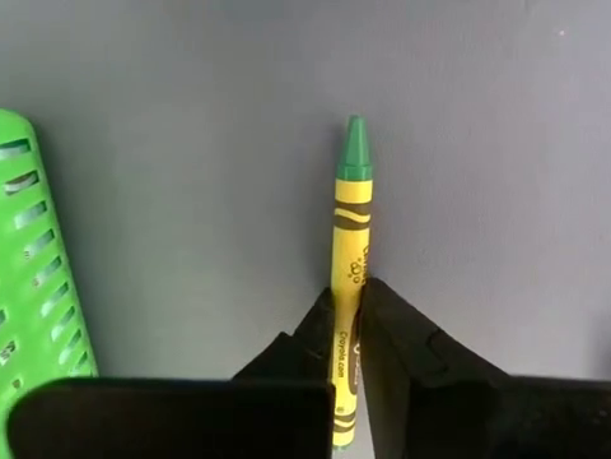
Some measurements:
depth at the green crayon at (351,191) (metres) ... 0.088
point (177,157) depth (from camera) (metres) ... 0.090
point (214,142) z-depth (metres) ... 0.089
